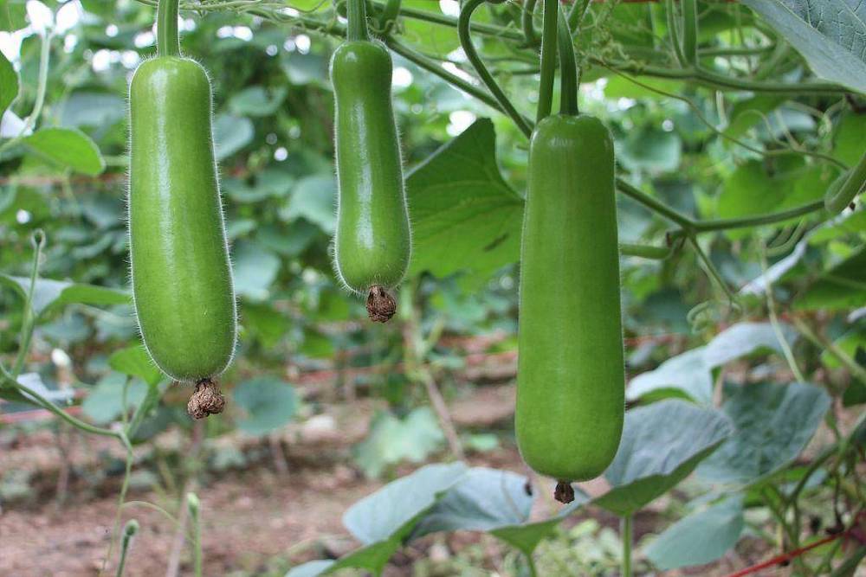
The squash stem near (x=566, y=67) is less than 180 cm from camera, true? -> Yes.
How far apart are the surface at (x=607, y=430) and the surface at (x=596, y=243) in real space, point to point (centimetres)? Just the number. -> 10.9
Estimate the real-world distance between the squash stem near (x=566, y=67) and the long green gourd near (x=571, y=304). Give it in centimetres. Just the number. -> 14.3
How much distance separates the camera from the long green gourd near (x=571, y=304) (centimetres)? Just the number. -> 74.3
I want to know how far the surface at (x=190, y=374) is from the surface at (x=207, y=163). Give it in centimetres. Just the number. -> 11.8
